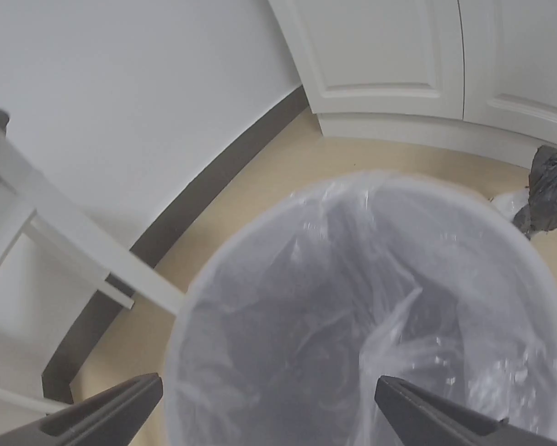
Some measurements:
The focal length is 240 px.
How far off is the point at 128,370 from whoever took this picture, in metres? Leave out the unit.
0.401
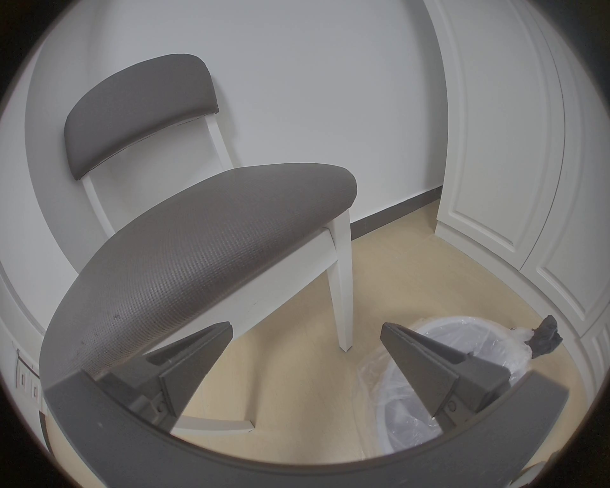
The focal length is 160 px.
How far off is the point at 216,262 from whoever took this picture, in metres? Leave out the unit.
0.077
